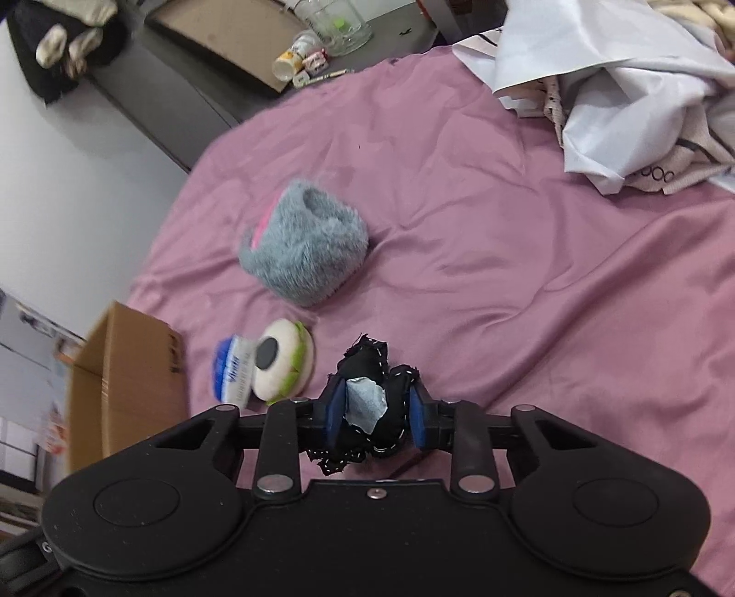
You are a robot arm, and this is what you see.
Q: Please compute the straight-line distance between the black stitched cloth toy located at 372,381 and point 436,205. Report lengths in meters. Digits only.
A: 0.153
Q: Find the distance between the black stitched cloth toy located at 372,381 and the camera. Report lengths in meters. Digits only.
A: 0.139
Q: Less than 0.08 meters from the camera: is that where point 466,344 is?
A: No
Q: distance from point 89,229 to the cream plush located at 285,362 (meters)? Digits only.
A: 1.428
Q: Point 436,205 is how far from the camera (meters)? Digits only.
A: 0.242
Q: Distance of point 662,277 from the lens (meters)? Digits only.
A: 0.150
